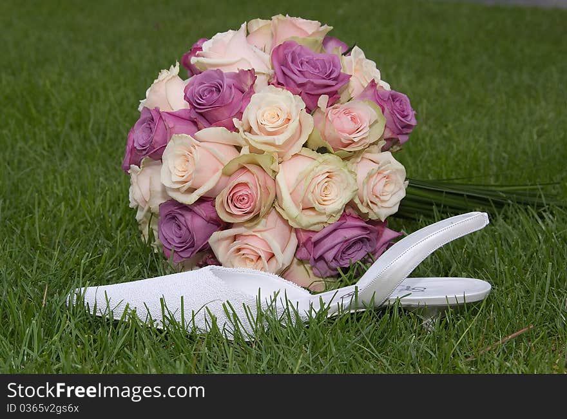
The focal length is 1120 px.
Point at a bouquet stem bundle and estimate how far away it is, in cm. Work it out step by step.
Position in the image: (470, 197)
Edge pixels: (402, 200), (554, 194)
Apparent size = sqrt((554 - 402)^2 + (200 - 194)^2) = 152 px
Actual size ≈ 12.1 cm
Distance = focal length * actual size / apparent size = 1120 * 12.1 / 152 = 89.2 cm
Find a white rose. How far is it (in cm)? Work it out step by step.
Position in the image: (314, 189)
Edge pixels: (281, 214), (346, 163)
Apparent size = sqrt((346 - 281)^2 + (214 - 163)^2) = 83 px
Actual size ≈ 5.4 cm
Distance = focal length * actual size / apparent size = 1120 * 5.4 / 83 = 72.9 cm
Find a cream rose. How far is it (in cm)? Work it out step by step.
Position in the image: (256, 245)
Edge pixels: (212, 249), (296, 241)
Apparent size = sqrt((296 - 212)^2 + (249 - 241)^2) = 84 px
Actual size ≈ 5.6 cm
Distance = focal length * actual size / apparent size = 1120 * 5.6 / 84 = 74.7 cm
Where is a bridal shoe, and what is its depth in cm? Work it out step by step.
Position in the image: (280, 292)
Edge pixels: (67, 302), (486, 283)
Apparent size = sqrt((486 - 67)^2 + (302 - 283)^2) = 419 px
Actual size ≈ 26.3 cm
Distance = focal length * actual size / apparent size = 1120 * 26.3 / 419 = 70.3 cm
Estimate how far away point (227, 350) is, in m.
0.68
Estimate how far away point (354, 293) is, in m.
0.70
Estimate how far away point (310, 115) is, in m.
0.75
